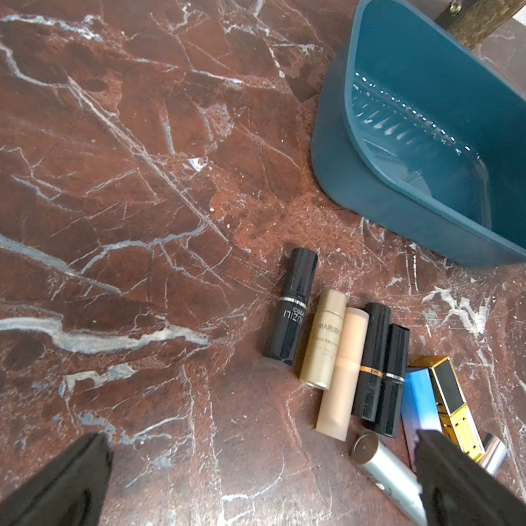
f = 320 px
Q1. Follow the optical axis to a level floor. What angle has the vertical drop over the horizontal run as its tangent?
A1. 62°.

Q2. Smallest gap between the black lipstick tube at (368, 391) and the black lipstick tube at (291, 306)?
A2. 5.1 centimetres.

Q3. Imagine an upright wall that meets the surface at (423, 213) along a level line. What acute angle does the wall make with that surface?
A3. 11°.

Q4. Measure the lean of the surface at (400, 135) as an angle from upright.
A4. 88°.

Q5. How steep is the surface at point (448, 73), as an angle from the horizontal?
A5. 80°.

